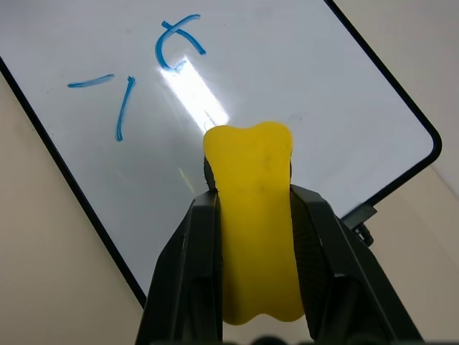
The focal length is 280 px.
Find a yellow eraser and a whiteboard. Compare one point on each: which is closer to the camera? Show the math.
Yellow eraser: pixel (247, 158), depth ≈ 9.3 cm
Whiteboard: pixel (282, 61), depth ≈ 17.3 cm
Compare the depths: 9.3 < 17.3
Closer: yellow eraser
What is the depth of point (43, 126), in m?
0.163
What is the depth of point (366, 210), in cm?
16.4
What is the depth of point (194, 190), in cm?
16.3
